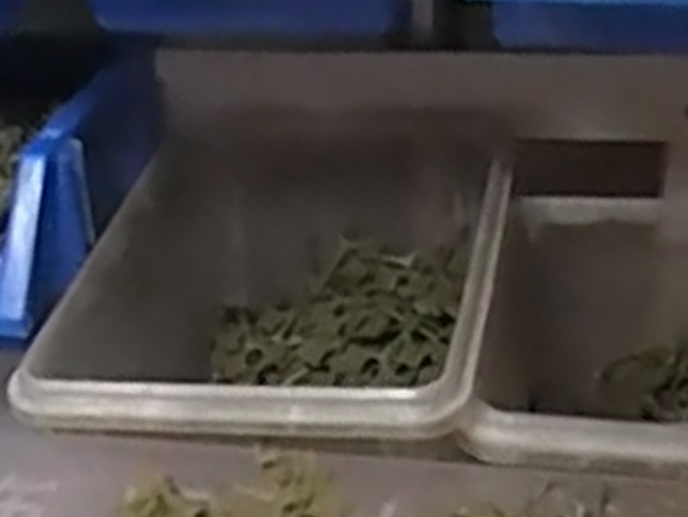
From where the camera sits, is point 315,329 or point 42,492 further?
point 315,329

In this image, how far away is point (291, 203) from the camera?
0.593 meters

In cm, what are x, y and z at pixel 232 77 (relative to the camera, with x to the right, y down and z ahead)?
(-5.0, -8.1, 56.4)

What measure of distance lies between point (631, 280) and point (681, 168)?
5.4 centimetres

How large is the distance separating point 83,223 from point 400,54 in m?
0.171

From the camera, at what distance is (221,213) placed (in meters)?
0.590

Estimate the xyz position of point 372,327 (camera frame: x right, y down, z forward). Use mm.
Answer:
(13, 30, 565)

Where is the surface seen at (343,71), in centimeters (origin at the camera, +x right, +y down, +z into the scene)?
(0.0, -8.5, 57.4)

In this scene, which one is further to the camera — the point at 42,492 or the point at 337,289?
the point at 337,289

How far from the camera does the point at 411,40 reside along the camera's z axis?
574mm

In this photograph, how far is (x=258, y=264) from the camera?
604 millimetres

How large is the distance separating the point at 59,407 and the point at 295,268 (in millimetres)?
197

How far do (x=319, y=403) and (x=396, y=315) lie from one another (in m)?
0.164

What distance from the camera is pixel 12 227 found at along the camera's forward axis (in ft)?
1.477

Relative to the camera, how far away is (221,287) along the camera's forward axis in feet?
1.993

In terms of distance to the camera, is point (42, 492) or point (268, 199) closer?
point (42, 492)

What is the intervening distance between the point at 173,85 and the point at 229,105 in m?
0.027

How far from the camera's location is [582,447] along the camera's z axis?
1.336 ft

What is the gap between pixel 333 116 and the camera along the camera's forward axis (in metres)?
0.580

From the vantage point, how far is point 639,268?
570 millimetres

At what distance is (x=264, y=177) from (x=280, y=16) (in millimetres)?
167
